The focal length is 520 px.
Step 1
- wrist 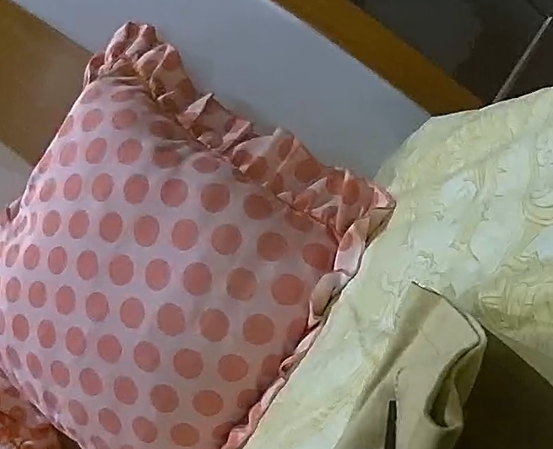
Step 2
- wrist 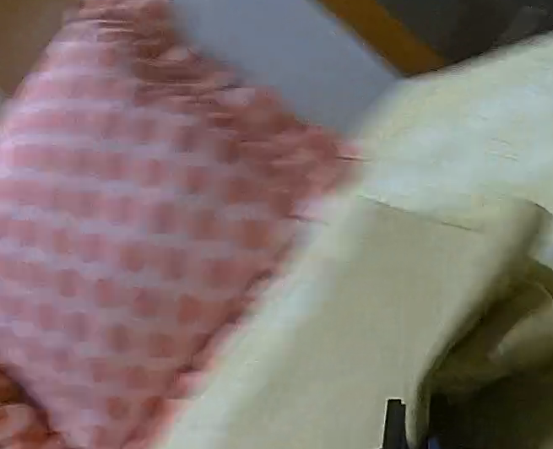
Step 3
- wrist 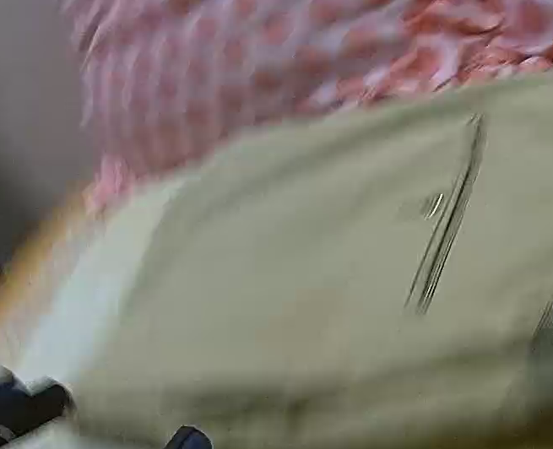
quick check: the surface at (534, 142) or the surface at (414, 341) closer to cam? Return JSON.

{"estimate": "surface at (414, 341)"}

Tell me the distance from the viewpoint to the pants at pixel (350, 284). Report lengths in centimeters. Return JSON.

{"estimate_cm": 23}

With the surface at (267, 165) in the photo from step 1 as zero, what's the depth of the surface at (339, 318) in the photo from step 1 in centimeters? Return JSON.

{"estimate_cm": -15}

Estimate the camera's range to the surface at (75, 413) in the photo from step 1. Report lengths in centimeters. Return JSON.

{"estimate_cm": 51}

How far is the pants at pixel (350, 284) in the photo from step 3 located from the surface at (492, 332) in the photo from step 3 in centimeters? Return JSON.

{"estimate_cm": 9}

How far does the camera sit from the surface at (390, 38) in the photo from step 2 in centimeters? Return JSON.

{"estimate_cm": 71}

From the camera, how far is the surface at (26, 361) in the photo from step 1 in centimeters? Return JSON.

{"estimate_cm": 53}

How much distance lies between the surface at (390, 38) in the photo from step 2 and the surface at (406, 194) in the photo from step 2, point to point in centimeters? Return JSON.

{"estimate_cm": 48}

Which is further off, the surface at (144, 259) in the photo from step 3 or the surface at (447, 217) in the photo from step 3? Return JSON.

{"estimate": "surface at (144, 259) in the photo from step 3"}

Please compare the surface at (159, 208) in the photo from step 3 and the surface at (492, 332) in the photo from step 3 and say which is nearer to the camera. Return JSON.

{"estimate": "surface at (492, 332) in the photo from step 3"}

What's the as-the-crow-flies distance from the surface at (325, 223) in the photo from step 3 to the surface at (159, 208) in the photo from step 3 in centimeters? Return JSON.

{"estimate_cm": 26}

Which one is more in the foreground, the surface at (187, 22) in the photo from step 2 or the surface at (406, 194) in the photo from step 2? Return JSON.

{"estimate": "surface at (406, 194) in the photo from step 2"}

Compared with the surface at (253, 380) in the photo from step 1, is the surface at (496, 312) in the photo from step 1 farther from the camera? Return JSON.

{"estimate": false}

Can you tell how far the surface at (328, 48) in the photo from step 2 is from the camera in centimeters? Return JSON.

{"estimate_cm": 70}

